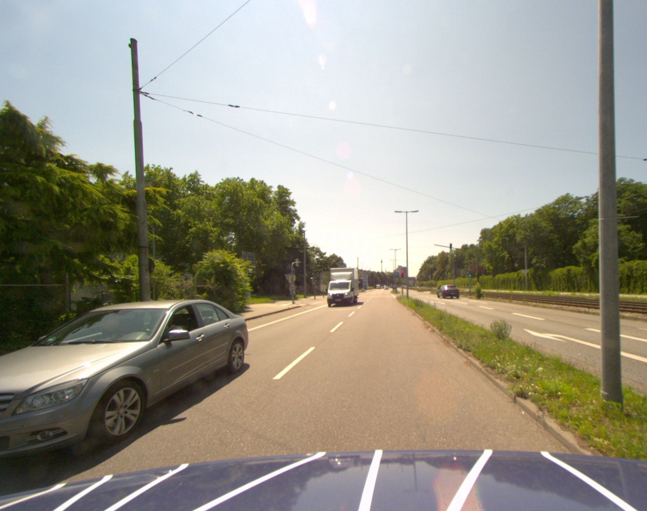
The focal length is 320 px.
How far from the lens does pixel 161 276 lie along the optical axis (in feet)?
72.0

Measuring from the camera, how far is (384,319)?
1521 cm

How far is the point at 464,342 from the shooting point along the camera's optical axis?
283 inches

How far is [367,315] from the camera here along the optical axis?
689 inches

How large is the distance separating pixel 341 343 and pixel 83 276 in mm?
10086

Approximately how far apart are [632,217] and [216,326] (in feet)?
157

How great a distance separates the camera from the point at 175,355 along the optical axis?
4712 millimetres

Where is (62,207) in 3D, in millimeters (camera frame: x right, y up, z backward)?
(-7219, 1258, -10858)

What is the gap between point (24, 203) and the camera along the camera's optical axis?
31.0ft

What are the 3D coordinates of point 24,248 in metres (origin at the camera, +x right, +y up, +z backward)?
(-9.02, 0.10, -11.90)

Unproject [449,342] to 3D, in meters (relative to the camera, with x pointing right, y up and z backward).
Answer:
(3.25, -2.21, -7.70)

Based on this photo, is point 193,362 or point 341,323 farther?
point 341,323

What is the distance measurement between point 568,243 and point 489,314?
3853cm

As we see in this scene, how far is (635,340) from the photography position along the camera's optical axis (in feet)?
23.6

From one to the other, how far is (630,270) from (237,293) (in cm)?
3287

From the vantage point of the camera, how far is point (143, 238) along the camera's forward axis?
1349 centimetres

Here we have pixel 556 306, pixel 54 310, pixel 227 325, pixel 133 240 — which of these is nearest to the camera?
pixel 227 325

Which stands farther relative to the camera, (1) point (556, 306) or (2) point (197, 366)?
(1) point (556, 306)

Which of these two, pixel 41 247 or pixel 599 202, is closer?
pixel 599 202

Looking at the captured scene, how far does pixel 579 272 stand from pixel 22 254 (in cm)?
4265

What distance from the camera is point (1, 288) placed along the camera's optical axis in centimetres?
992

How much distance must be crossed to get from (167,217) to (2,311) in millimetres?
40711

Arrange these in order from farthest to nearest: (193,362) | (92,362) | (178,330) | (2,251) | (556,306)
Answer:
(556,306) → (2,251) → (178,330) → (193,362) → (92,362)
